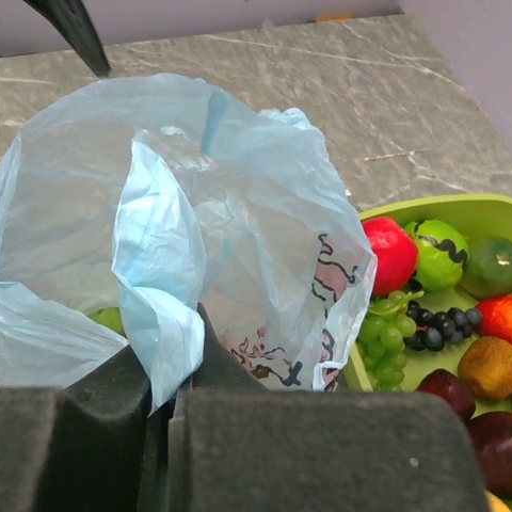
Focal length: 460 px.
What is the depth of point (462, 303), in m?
0.525
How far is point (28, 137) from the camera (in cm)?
25.8
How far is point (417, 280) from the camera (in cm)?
48.2
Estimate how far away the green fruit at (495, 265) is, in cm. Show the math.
Real size ≈ 6.9 cm
Edges: (488, 297), (503, 238)
Apparent size = √((503 - 488)² + (297 - 238)²) = 61 px
Distance from the camera = focal length · real size / apparent size = 460 · 6.9 / 61 = 52.0 cm
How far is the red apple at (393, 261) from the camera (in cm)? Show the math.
Real size ≈ 7.1 cm
Edges: (387, 218), (397, 290)
Apparent size = √((397 - 387)² + (290 - 218)²) = 73 px
Distance from the camera = focal length · real size / apparent size = 460 · 7.1 / 73 = 44.7 cm
